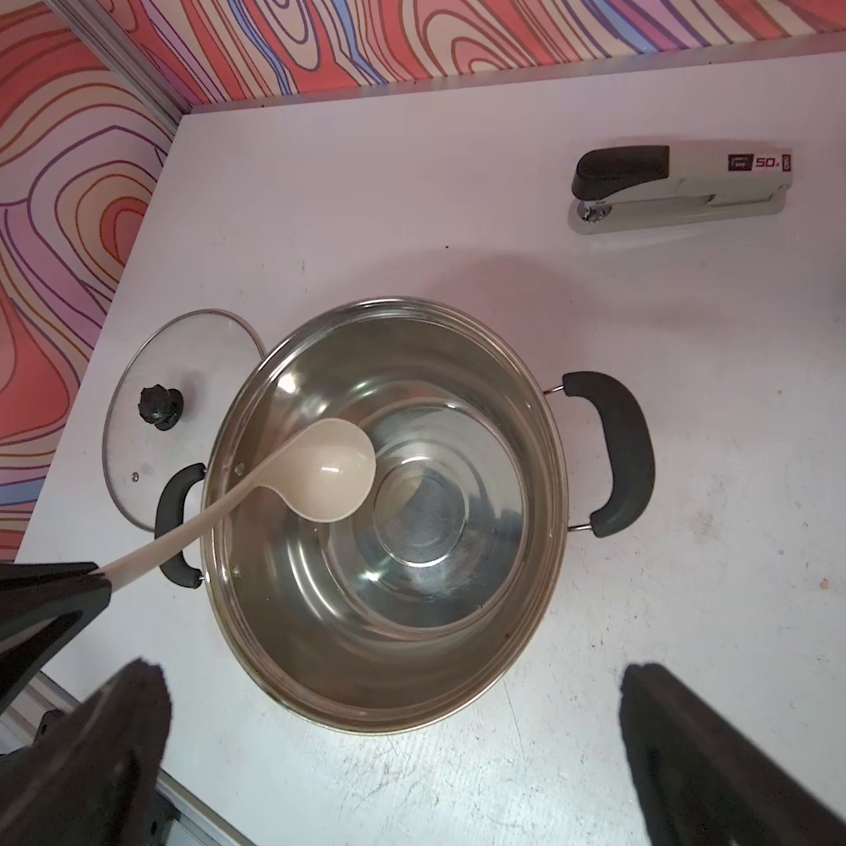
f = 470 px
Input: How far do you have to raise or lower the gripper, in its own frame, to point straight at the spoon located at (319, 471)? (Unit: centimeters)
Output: 11.3 centimetres down
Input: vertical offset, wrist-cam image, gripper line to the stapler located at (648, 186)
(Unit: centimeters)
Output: 7.7 centimetres up
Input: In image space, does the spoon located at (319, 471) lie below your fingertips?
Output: no
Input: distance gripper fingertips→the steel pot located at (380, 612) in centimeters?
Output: about 32.4 centimetres
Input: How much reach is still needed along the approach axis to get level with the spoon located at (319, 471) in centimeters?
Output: about 25.8 centimetres
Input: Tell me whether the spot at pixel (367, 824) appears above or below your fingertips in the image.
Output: below
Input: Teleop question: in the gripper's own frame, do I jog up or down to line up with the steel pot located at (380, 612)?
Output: down
